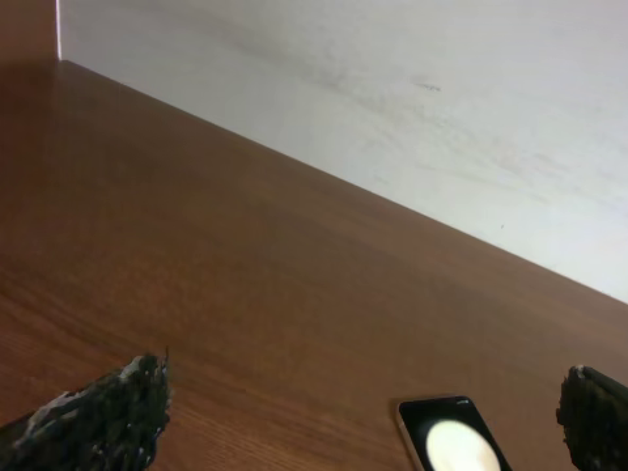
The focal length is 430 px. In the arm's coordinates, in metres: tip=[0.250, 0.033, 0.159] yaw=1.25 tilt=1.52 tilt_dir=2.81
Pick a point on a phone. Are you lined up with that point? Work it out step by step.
Phone: at (452, 444)
Spot straight below the gripper: below the image
Gap right in the image ~ 0.124 m
Gap up in the image ~ 0.125 m
Image right, in the arm's axes = (cos(yaw), sin(yaw)) = (cos(1.25), sin(1.25)) = (0.315, 0.949)
Image up, in the arm's axes = (-sin(yaw), cos(yaw)) = (-0.949, 0.315)
Move = gap right * image right + gap up * image up = 0.124 * (0.315, 0.949) + 0.125 * (-0.949, 0.315) = (-0.080, 0.157) m
Goal = tip + move = (0.250, 0.033) + (-0.080, 0.157) = (0.170, 0.190) m
Length of the move = sqrt((-0.080)**2 + 0.157**2) = 0.176 m
Lined up (within 0.02 m)? 0.176 >= 0.02, so no
